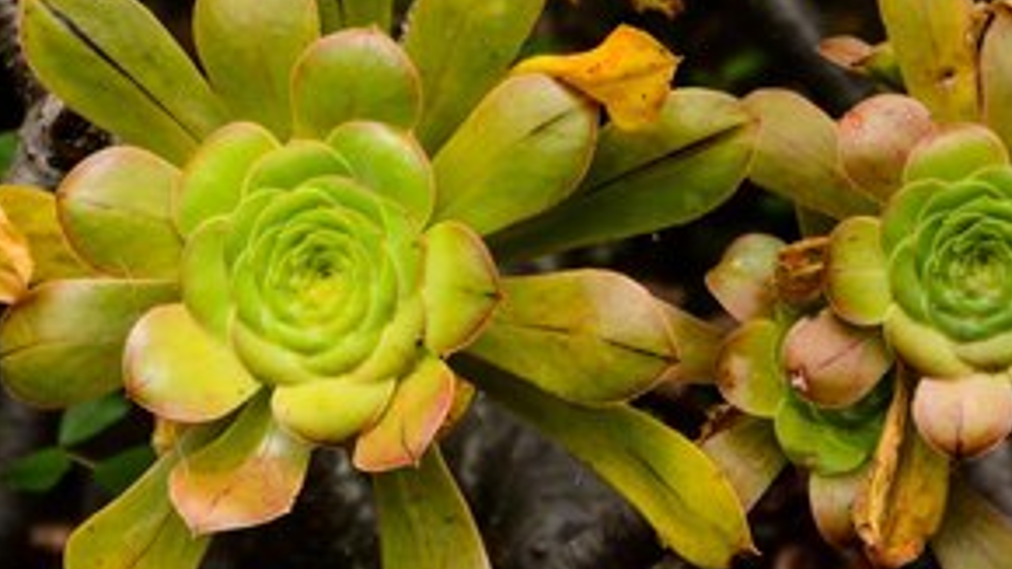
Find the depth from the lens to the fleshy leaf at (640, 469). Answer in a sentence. I'd say 88.1 cm.
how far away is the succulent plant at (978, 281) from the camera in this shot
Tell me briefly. Maybe 87.1 cm.
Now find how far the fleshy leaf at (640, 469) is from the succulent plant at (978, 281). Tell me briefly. 7.9 cm or so.
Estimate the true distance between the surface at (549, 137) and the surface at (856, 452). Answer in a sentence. I'd say 9.6 cm.
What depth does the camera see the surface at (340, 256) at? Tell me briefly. Estimated at 85.6 cm.
